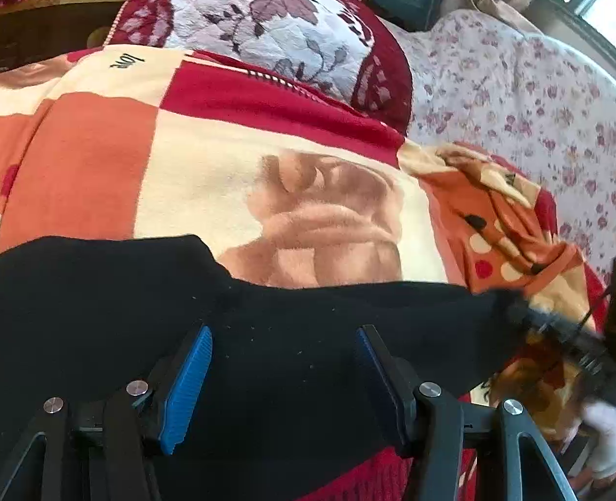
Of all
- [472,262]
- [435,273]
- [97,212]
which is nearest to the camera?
[97,212]

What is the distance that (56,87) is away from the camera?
16.2 centimetres

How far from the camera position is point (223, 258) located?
191 millimetres

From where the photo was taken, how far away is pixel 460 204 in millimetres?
408

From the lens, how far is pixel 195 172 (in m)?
0.198

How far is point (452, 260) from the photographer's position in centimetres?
36.1

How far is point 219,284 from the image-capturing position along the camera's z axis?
0.148 metres

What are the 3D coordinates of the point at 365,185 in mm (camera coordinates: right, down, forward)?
(58, -65, 294)

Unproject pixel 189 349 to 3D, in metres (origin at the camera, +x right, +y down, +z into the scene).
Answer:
(-0.042, 0.035, 0.096)

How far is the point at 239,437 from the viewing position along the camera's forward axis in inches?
4.51

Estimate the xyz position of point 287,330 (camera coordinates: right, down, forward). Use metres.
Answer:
(-0.010, 0.041, 0.149)

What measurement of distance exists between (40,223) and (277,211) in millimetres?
169

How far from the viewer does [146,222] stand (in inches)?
6.61

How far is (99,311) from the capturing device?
0.111 meters

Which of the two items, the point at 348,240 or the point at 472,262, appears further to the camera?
the point at 472,262

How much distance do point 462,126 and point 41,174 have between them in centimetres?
64.7

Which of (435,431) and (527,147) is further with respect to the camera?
(527,147)

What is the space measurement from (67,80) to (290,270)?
261 mm

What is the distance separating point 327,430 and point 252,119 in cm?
26.5

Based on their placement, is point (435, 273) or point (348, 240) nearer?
point (348, 240)

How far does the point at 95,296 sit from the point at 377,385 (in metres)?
0.126

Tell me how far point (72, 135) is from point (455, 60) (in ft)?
2.543

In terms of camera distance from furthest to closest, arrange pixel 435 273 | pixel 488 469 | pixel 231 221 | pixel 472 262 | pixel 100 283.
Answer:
pixel 472 262
pixel 435 273
pixel 231 221
pixel 100 283
pixel 488 469
